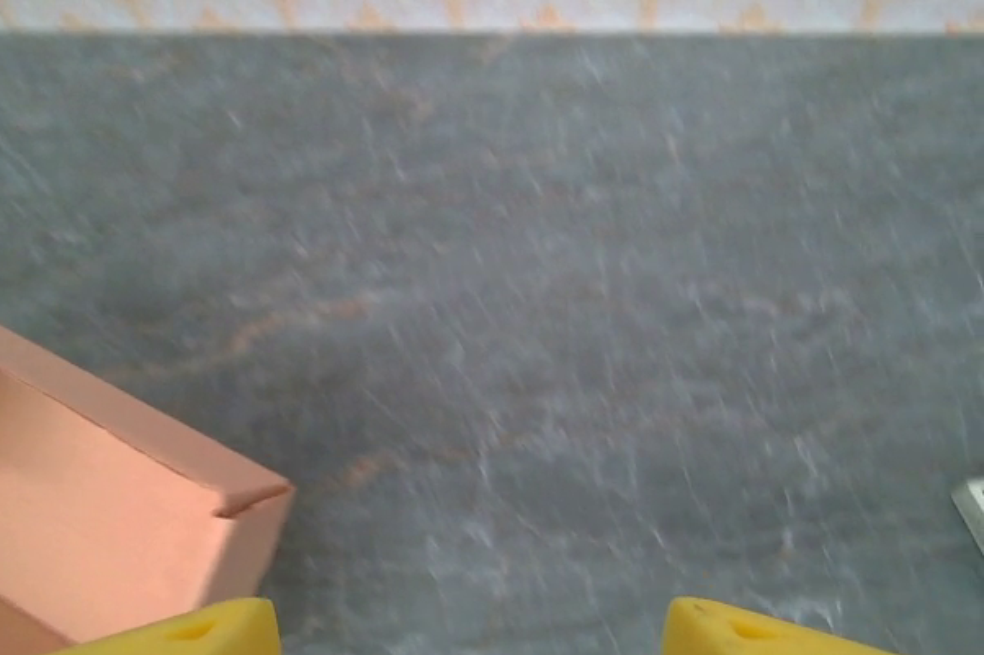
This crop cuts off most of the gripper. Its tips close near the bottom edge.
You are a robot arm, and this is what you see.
Do you know how far the fingertips are from the thin salmon-orange paper box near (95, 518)?
Options: 29 inches | 8 inches | 12 inches | 19 inches
8 inches
